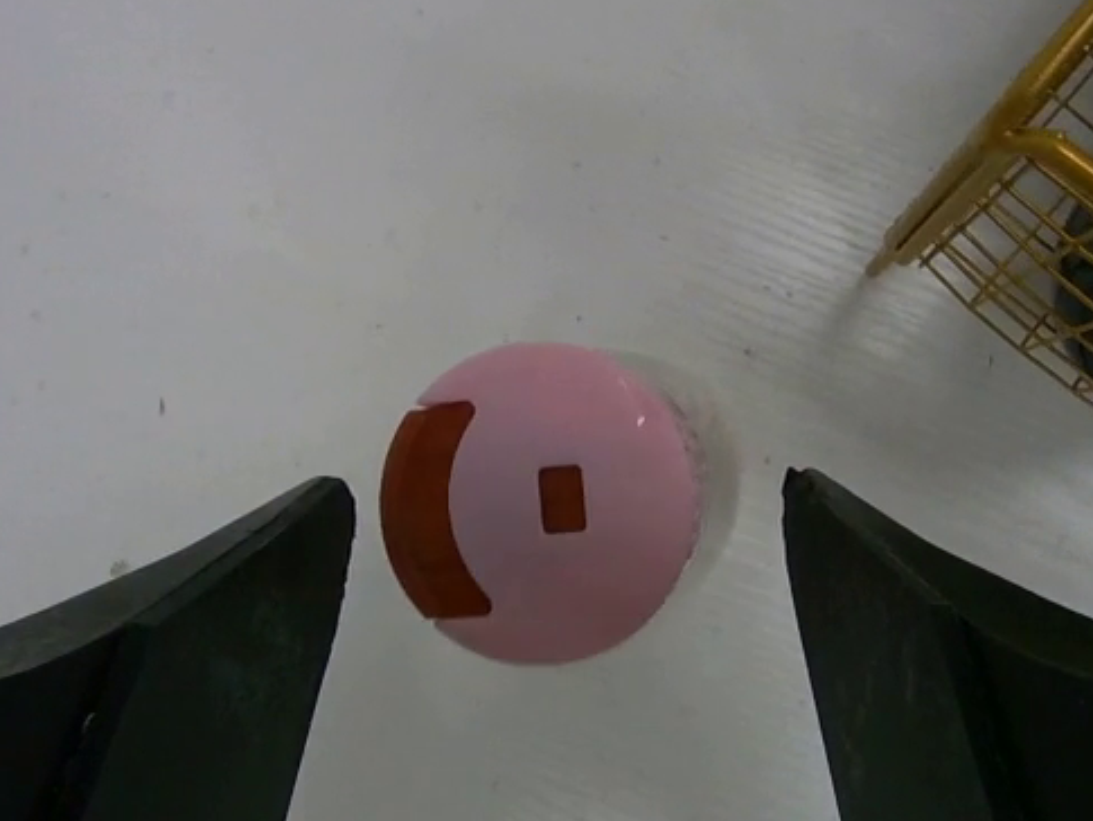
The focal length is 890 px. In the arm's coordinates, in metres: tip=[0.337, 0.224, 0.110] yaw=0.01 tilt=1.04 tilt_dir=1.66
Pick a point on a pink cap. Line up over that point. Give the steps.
Pink cap: pixel (548, 501)
Spot straight below the gripper: (566, 491)
Offset right in the picture ≈ 0.002 m
Offset up in the picture ≈ -0.002 m
Picture right, in the arm's axes = (cos(yaw), sin(yaw)) = (cos(0.01), sin(0.01)) = (1.000, 0.010)
Picture up, in the arm's axes = (-sin(yaw), cos(yaw)) = (-0.010, 1.000)
Move = offset right · picture right + offset up · picture up = 0.002 · (1.000, 0.010) + (-0.002) · (-0.010, 1.000) = (0.002, -0.002) m
New position = tip + move = (0.337, 0.224) + (0.002, -0.002) = (0.339, 0.222) m
Distance to move = √(0.002² + (-0.002)²) = 0.003 m
Lined up before the move (within 0.02 m)? 0.003 < 0.02, so yes
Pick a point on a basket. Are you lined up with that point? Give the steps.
Basket: pixel (1067, 168)
Spot straight below the gripper: (566, 491)
Offset right in the picture ≈ 0.070 m
Offset up in the picture ≈ 0.038 m
Picture right, in the arm's axes = (cos(yaw), sin(yaw)) = (cos(0.01), sin(0.01)) = (1.000, 0.010)
Picture up, in the arm's axes = (-sin(yaw), cos(yaw)) = (-0.010, 1.000)
Move = offset right · picture right + offset up · picture up = 0.070 · (1.000, 0.010) + 0.038 · (-0.010, 1.000) = (0.070, 0.039) m
New position = tip + move = (0.337, 0.224) + (0.070, 0.039) = (0.407, 0.263) m
Distance to move = √(0.070² + 0.039²) = 0.080 m
Lined up (within 0.02 m)? 0.080 ≥ 0.02, so no
